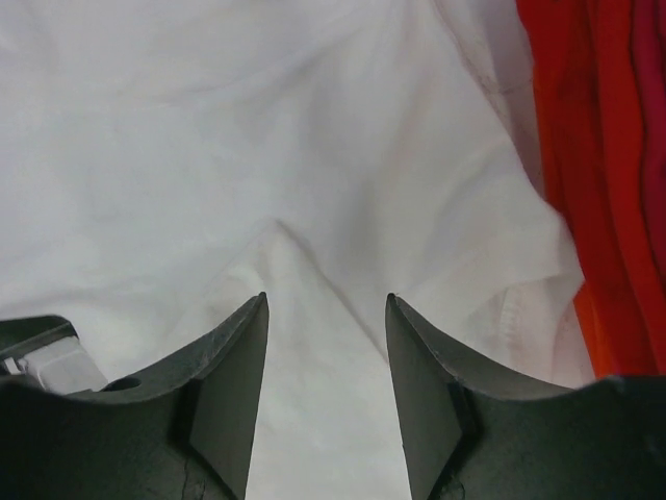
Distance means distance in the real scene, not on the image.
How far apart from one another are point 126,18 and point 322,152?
0.109m

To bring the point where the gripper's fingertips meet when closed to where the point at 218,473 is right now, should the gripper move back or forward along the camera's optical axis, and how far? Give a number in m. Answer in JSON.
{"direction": "back", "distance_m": 0.067}

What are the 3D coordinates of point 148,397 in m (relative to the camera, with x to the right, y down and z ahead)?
(-0.028, 0.022, 0.061)

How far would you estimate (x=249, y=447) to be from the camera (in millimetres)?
111

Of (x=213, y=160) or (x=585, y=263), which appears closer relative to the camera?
(x=585, y=263)

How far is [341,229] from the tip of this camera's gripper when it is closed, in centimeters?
5.3

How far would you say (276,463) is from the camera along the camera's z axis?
207mm

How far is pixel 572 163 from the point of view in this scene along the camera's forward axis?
162 millimetres

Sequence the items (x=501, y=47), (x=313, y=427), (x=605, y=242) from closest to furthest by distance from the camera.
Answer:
(x=605, y=242) → (x=501, y=47) → (x=313, y=427)

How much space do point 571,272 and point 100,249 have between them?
0.219 metres

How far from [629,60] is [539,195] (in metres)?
0.073

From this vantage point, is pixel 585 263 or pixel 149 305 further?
pixel 149 305

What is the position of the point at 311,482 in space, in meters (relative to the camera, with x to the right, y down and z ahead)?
(-0.010, 0.119, 0.208)

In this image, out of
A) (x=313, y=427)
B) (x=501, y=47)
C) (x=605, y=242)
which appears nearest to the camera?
(x=605, y=242)

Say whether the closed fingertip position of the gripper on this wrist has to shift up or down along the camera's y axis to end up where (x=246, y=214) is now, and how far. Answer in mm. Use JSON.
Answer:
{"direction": "up", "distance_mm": 38}

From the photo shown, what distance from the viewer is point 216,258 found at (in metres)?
0.195

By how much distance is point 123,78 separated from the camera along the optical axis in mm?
188

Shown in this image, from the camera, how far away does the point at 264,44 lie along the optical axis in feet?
0.607

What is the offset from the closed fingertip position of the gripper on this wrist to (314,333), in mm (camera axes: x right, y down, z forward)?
(-6, 20, 49)

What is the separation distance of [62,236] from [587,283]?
24.0 centimetres

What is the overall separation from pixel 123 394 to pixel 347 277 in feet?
0.447

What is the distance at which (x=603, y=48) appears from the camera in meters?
0.128

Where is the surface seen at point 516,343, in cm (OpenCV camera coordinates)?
(9.0, 4.5, 19.7)

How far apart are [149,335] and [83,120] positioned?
0.108m

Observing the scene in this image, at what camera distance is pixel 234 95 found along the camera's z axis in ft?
0.615

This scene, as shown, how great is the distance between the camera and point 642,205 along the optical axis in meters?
0.135

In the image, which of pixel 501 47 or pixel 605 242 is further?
pixel 501 47
